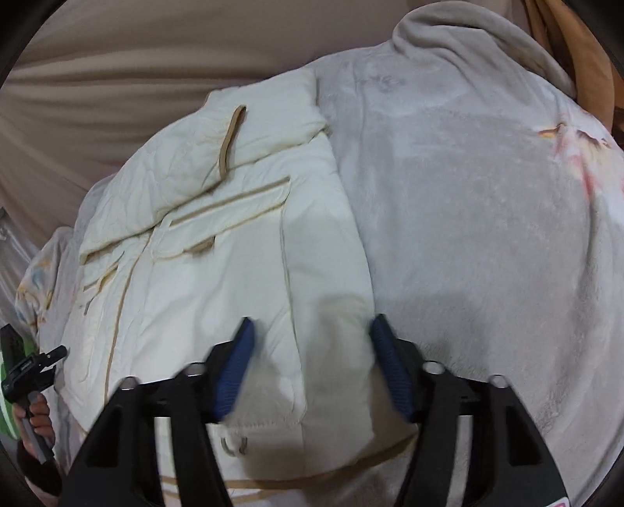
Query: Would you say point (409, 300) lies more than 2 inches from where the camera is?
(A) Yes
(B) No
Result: (A) Yes
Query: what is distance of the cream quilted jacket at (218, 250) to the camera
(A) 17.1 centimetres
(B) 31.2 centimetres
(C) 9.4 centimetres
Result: (A) 17.1 centimetres
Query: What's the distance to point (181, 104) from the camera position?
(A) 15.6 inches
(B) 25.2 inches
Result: (A) 15.6 inches
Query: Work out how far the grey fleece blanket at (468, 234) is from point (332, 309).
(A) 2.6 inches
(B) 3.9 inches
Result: (B) 3.9 inches
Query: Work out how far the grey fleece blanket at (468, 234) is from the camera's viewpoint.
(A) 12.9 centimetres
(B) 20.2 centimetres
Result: (A) 12.9 centimetres
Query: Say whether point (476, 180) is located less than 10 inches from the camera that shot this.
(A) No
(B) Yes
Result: (B) Yes
